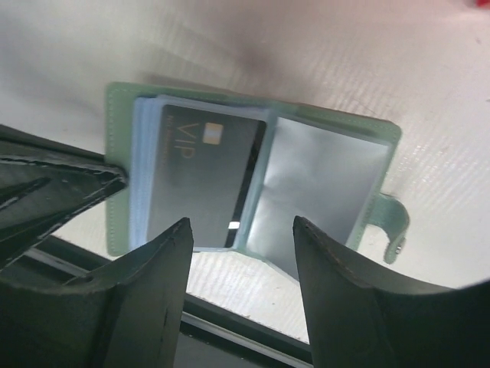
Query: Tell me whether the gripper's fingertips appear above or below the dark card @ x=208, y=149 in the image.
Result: below
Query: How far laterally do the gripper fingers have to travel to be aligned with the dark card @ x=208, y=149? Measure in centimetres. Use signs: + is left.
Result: +1.8
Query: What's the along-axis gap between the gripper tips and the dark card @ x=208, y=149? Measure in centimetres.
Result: 3.3
